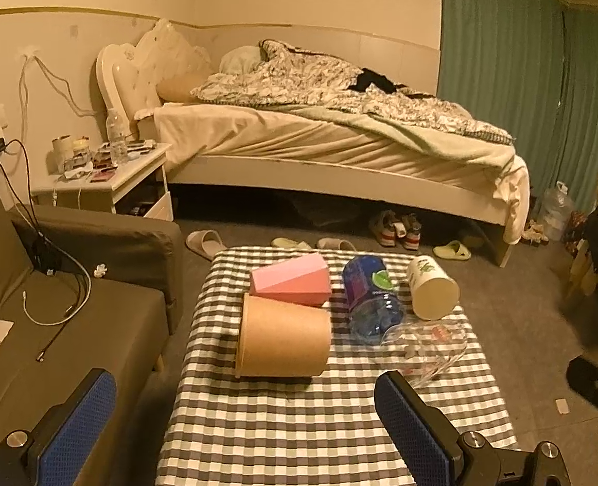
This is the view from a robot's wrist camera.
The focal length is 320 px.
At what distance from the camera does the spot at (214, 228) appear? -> 153.7 centimeters
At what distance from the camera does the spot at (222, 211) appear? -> 168.2 centimeters
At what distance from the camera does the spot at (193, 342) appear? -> 34.7 centimeters
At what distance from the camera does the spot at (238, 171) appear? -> 137.8 centimeters
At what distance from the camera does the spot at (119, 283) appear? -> 70.3 centimeters
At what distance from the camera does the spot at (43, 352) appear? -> 48.4 centimeters
